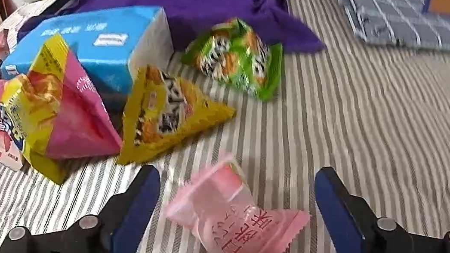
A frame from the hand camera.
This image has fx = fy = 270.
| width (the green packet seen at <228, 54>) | 5 centimeters |
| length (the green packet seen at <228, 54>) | 7 centimeters |
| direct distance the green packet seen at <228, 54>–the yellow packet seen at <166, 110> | 8 centimeters |
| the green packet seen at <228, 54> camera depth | 21 centimeters |
